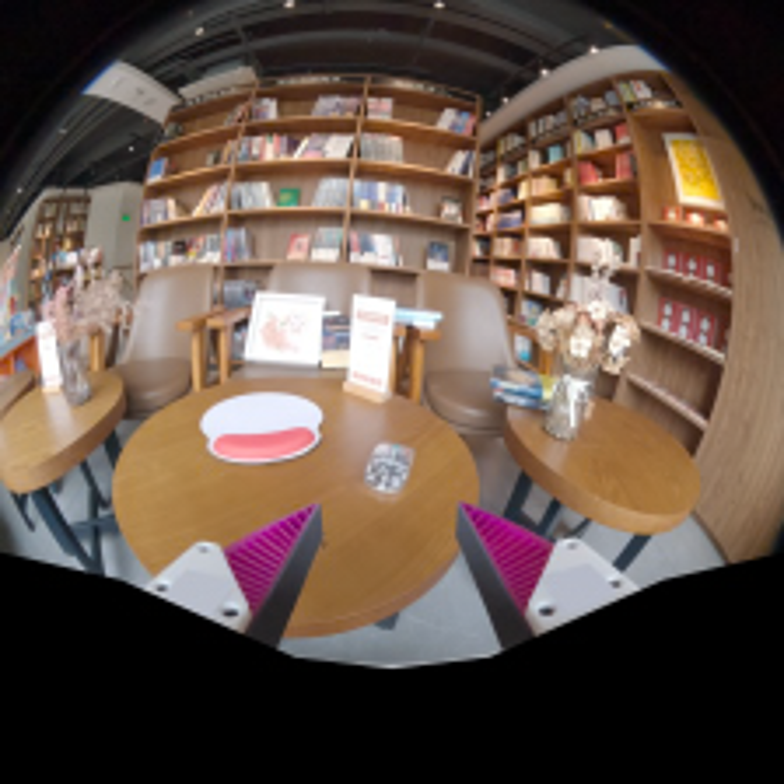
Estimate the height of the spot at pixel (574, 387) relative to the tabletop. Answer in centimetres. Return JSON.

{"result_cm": 11.8}

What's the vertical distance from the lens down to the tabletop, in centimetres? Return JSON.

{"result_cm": 27.7}

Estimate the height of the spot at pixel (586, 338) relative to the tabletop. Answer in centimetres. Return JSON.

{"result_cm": 22.7}

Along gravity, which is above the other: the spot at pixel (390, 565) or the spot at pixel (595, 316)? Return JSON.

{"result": "spot at pixel (595, 316)"}

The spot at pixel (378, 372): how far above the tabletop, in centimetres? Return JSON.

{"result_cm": 6.1}

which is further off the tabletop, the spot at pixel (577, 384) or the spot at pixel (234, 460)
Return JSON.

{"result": "spot at pixel (577, 384)"}

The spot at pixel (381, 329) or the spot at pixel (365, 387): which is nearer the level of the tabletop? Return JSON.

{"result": "spot at pixel (365, 387)"}

